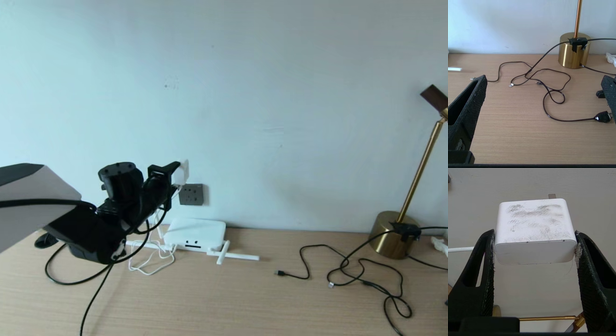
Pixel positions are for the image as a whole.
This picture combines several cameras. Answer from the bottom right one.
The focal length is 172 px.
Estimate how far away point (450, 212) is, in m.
0.265
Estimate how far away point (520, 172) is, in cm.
20.7
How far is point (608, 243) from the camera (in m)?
0.338
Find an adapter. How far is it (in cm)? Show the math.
Position in the image: (534, 231)
Edges: (495, 233), (573, 229)
Apparent size = √((573 - 495)² + (233 - 229)²) = 78 px
Physical size ≈ 5.5 cm
Distance from the camera = focal length · physical size / apparent size = 172 · 5.5 / 78 = 12.1 cm
